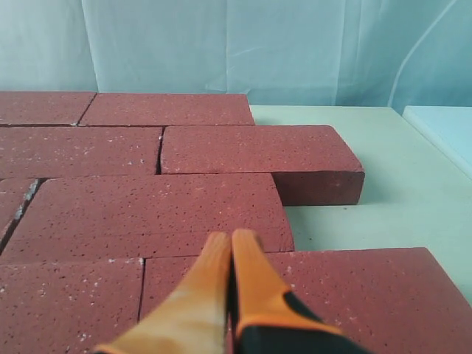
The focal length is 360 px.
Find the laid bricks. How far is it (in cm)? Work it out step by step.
Position in the image: (148, 209)
Edge pixels: (20, 222), (283, 210)
Size in the image = sqrt((283 - 20)^2 + (222 - 210)^2) = 263 px
True size: about 23.7 cm
Distance from the camera = focal length * true size / size in the image = 360 * 23.7 / 263 = 32.4 cm
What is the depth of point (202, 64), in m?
0.683
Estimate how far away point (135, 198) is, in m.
0.357
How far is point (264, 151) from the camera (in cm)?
44.7
